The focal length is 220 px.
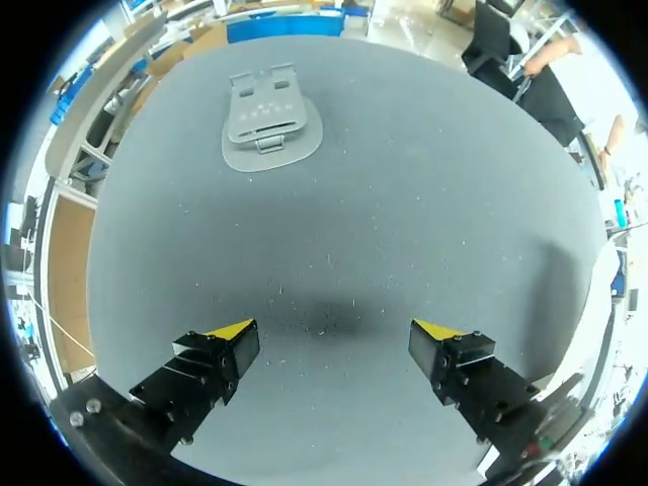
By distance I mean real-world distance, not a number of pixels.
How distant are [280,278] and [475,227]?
0.535 ft

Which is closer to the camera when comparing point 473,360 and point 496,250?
point 473,360

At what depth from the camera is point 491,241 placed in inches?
6.11

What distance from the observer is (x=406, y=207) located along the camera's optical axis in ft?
0.496

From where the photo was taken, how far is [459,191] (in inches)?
6.23

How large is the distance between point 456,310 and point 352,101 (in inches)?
7.96

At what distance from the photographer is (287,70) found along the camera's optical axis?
0.136 metres

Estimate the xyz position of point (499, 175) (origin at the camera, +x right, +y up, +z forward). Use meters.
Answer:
(0.179, 0.081, 0.169)

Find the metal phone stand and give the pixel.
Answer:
(271, 126)

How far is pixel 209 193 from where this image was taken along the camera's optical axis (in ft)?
0.457

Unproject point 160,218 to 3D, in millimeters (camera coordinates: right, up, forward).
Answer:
(-144, 27, 133)

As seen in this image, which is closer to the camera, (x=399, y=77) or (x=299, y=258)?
(x=299, y=258)

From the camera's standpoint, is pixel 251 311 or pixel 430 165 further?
pixel 430 165

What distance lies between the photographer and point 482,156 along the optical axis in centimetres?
16.9

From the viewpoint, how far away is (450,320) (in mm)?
142

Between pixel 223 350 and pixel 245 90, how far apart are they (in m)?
0.195

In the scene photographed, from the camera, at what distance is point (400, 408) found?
129 mm

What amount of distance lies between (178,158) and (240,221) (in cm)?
9.7
